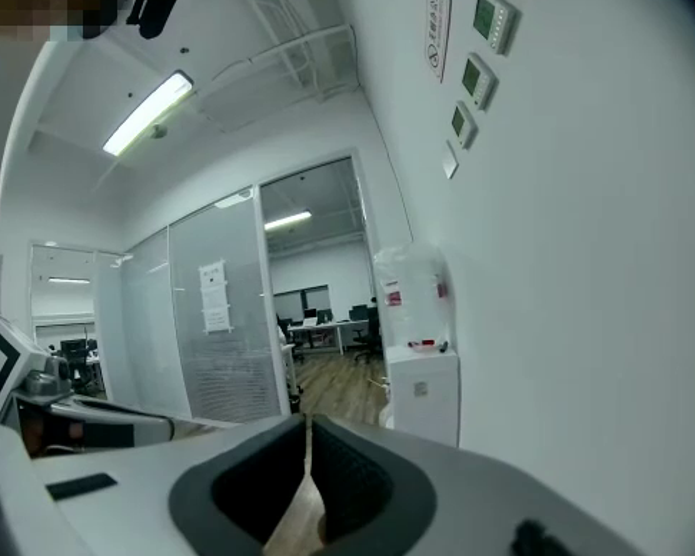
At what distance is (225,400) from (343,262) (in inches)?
128.35

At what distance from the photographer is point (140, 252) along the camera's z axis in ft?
6.953

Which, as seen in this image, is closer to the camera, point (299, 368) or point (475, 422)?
point (475, 422)

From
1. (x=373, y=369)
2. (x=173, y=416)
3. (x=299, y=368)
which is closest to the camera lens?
(x=173, y=416)

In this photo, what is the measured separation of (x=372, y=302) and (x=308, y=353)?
1.837 m

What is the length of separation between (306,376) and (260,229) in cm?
255.9

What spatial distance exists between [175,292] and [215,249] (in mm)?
737

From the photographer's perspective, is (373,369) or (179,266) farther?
(373,369)

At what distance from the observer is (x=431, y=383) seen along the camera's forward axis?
0.792 m

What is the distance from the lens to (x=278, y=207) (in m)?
3.671

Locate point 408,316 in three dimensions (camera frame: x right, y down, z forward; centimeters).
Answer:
(25.1, 15.3, 87.7)

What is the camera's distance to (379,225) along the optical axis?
162.4cm

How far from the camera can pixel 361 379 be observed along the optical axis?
2.965 meters

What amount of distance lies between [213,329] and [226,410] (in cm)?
85.6

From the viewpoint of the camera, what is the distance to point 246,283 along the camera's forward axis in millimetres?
1783

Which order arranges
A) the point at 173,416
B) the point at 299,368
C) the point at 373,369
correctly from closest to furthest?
the point at 173,416 → the point at 373,369 → the point at 299,368

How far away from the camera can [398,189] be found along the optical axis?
1.540 meters

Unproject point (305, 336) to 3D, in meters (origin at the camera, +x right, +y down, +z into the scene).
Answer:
(-0.899, 1.267, 4.485)

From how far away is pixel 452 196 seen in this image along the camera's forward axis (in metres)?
0.680

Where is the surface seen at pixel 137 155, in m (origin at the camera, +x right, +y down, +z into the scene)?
(-2.844, -1.924, 2.072)

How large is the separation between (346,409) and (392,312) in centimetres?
165.0

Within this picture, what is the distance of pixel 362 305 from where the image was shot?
13.773 feet

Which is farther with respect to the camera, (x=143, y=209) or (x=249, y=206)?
(x=143, y=209)
